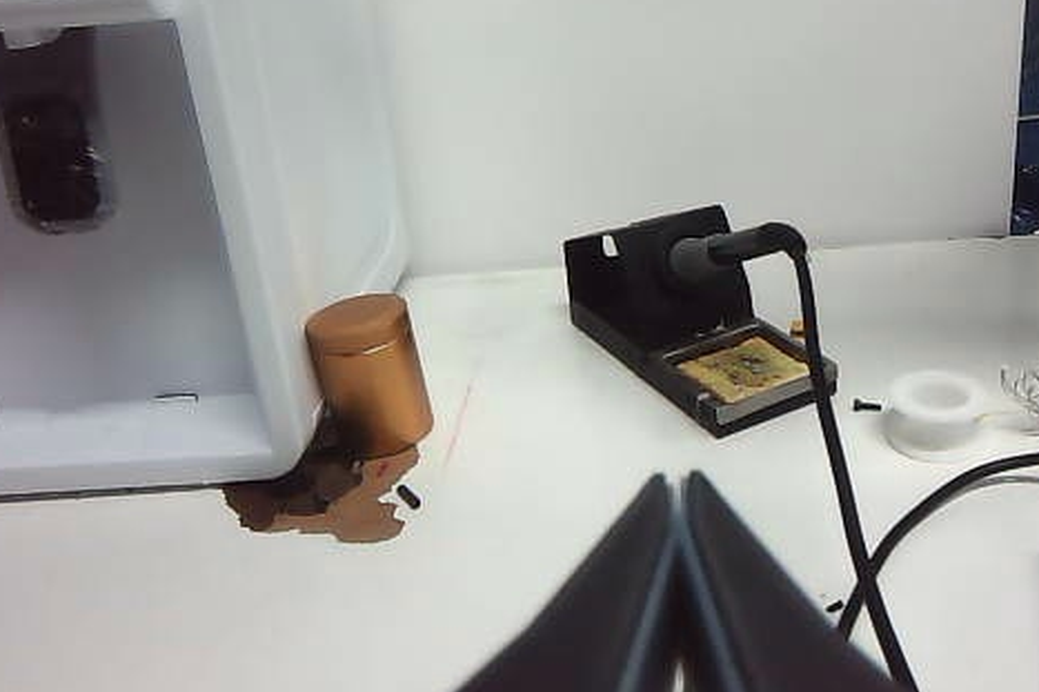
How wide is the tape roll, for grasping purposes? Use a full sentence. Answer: The tape roll has a width of 0.041 m.
